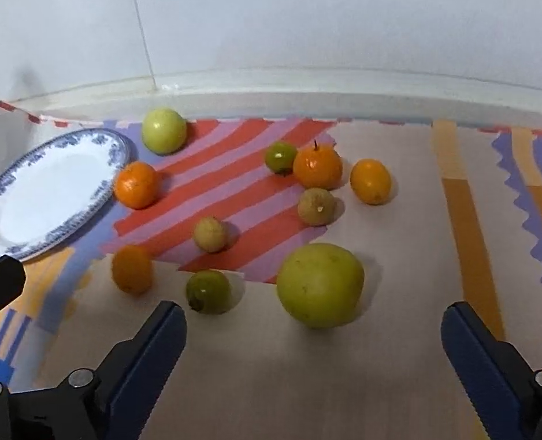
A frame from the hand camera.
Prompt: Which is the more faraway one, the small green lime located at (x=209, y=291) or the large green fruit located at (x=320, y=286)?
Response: the small green lime

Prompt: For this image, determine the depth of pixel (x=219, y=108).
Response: 369 mm

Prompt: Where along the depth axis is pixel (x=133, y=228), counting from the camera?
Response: 287 mm

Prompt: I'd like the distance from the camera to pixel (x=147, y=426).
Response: 172 mm

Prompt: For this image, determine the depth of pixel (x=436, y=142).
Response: 308 mm

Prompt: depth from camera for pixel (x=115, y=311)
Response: 230 mm

